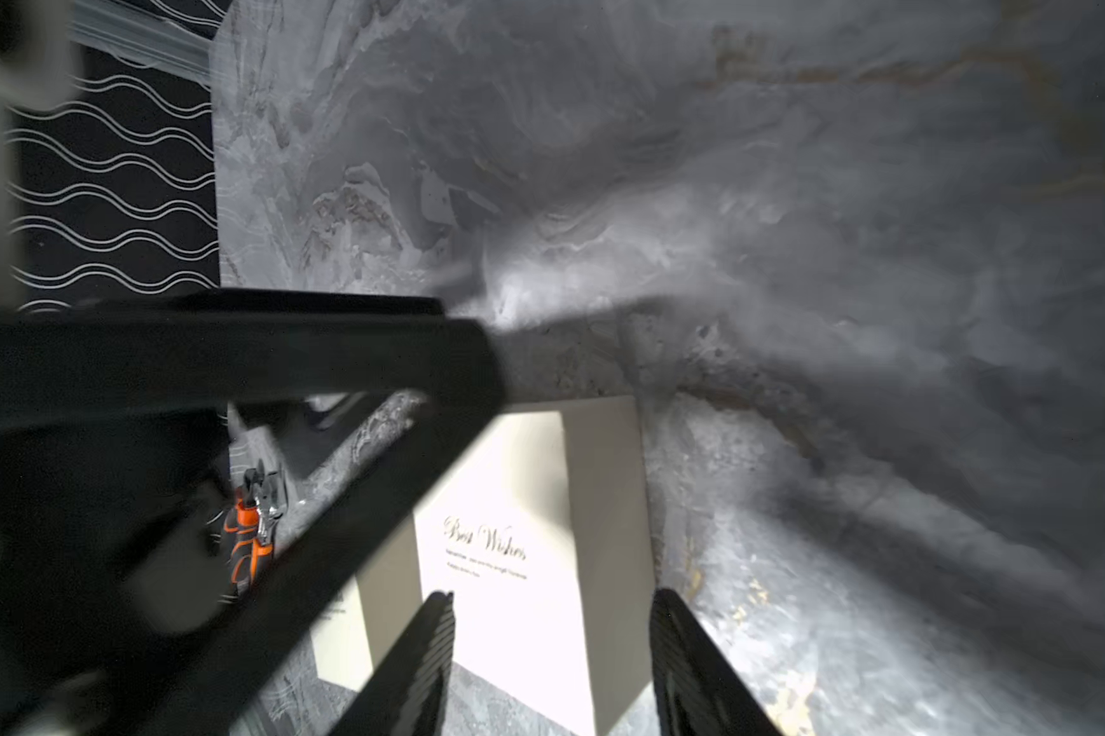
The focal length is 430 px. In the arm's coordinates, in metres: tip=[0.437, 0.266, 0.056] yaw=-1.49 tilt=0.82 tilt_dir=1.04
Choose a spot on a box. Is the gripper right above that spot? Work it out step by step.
Box: pixel (533, 520)
Where the gripper would land: (622, 571)
Offset right in the image ≈ -0.020 m
Offset up in the image ≈ 0.012 m
Image right, in the arm's axes = (cos(yaw), sin(yaw)) = (cos(-1.49), sin(-1.49)) = (0.081, -0.997)
Image up, in the arm's axes = (-sin(yaw), cos(yaw)) = (0.997, 0.081)
Move = offset right × image right + offset up × image up = -0.020 × (0.081, -0.997) + 0.012 × (0.997, 0.081) = (0.010, 0.021) m
New position = tip + move = (0.437, 0.266) + (0.010, 0.021) = (0.447, 0.287) m
Length of the move = √(0.010² + 0.021²) = 0.023 m
Lined up (within 0.02 m)? 0.023 ≥ 0.02, so no
